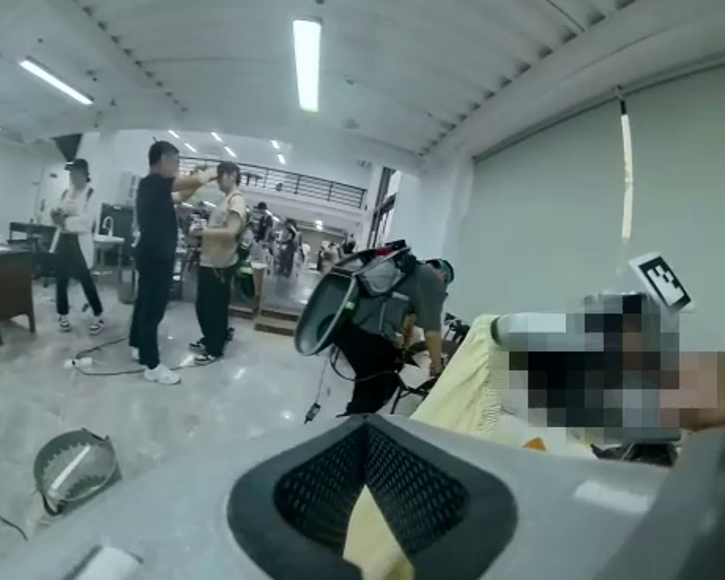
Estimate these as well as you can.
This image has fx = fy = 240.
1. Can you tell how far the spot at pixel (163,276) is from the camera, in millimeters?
1372 mm
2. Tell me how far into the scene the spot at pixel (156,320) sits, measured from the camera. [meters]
1.375 m
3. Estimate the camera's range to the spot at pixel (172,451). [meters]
0.896 m
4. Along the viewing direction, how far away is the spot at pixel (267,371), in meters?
1.977 m
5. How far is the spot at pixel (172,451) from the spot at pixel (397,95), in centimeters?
339.5 cm
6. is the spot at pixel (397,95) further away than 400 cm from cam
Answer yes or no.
no
